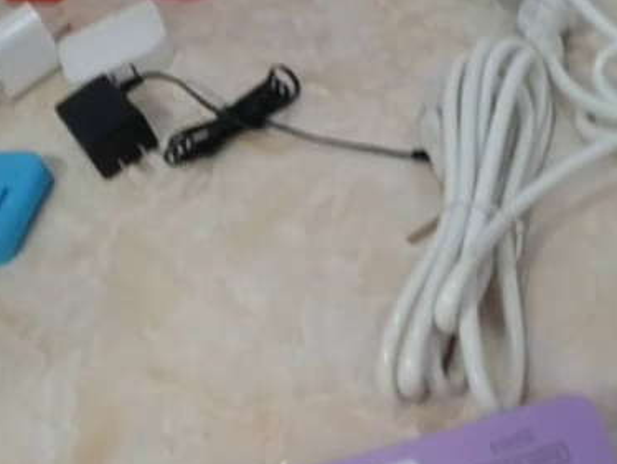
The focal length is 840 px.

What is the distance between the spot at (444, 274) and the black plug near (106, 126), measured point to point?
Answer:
0.205 m.
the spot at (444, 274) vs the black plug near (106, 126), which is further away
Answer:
The black plug near (106, 126).
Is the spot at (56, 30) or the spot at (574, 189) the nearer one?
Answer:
The spot at (574, 189).
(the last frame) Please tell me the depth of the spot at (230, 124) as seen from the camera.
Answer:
0.421 m.
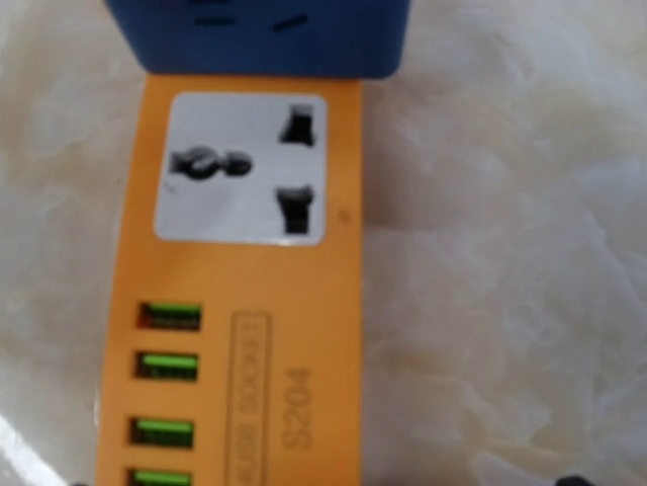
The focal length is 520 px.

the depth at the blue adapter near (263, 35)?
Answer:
0.096 m.
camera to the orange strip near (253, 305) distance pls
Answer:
0.095 m.
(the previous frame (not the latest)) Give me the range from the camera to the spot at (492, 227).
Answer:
0.313 m.
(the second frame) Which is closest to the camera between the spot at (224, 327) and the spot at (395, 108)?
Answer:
The spot at (224, 327).
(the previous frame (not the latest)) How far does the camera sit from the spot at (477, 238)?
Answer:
0.310 m.
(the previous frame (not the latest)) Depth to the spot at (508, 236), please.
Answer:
0.327 m.
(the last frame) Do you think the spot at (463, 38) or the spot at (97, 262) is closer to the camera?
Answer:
The spot at (97, 262).
